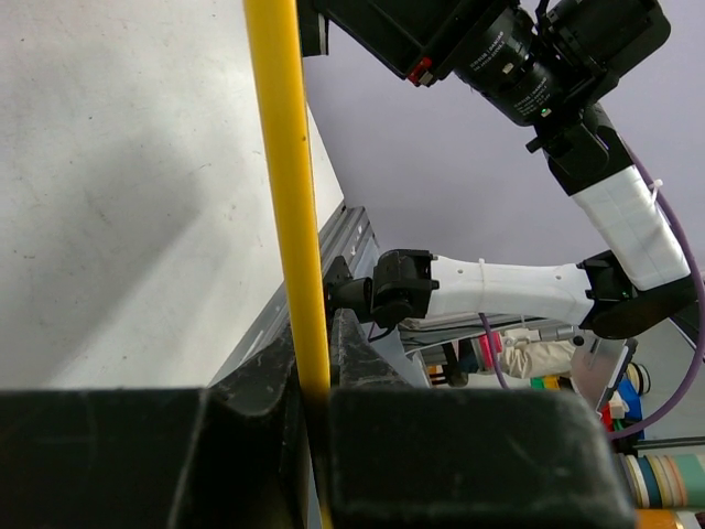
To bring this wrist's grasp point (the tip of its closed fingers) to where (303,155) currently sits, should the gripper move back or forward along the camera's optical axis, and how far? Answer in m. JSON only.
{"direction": "back", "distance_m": 0.091}

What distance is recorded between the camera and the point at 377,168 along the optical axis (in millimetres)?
802

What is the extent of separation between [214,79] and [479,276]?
382 millimetres

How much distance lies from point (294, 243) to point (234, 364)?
0.361 m

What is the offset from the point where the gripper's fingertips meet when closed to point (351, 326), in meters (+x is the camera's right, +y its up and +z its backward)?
(0.007, 0.001, 0.028)

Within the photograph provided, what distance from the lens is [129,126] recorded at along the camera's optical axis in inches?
13.46

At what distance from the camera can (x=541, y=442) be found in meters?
0.031

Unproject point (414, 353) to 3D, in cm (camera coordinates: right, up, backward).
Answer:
(15.4, -18.5, -94.8)

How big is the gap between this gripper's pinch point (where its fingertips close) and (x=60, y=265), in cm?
20.7

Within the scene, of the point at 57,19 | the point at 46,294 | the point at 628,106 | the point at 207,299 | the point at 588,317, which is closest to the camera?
the point at 46,294

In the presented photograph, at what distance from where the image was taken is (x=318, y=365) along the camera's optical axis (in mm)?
82

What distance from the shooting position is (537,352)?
176.4 cm

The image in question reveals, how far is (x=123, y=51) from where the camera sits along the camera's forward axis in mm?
353

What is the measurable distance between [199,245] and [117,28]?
0.190 m

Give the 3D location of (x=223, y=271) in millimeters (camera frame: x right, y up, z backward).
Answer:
(-116, -3, -412)

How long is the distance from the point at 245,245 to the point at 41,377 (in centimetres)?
24.1

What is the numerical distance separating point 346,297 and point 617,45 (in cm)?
38.8

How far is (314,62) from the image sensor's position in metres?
0.730

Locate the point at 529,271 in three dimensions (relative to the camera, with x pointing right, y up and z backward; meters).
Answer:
(0.230, -0.004, -0.537)

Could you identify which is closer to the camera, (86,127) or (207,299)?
(86,127)

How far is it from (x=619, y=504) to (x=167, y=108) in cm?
43.3

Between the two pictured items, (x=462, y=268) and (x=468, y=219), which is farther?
(x=468, y=219)

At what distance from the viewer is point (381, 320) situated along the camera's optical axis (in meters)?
0.549

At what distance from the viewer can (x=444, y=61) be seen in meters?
0.298

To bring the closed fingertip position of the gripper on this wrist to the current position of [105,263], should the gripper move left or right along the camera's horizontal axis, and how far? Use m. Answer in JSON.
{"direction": "left", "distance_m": 0.159}

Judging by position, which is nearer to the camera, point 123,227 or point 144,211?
point 123,227

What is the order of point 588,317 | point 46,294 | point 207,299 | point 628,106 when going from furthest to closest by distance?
point 628,106
point 588,317
point 207,299
point 46,294
